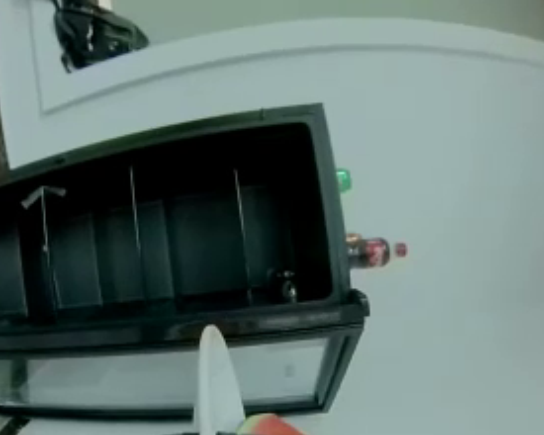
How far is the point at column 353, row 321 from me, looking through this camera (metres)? 0.445 metres
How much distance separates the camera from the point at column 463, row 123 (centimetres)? 91.7 centimetres
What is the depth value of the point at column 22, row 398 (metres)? 0.559 metres
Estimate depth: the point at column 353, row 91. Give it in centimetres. 88.6 centimetres
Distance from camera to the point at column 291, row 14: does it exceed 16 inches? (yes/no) Yes
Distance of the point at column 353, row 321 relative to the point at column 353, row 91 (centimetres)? 69.7 centimetres
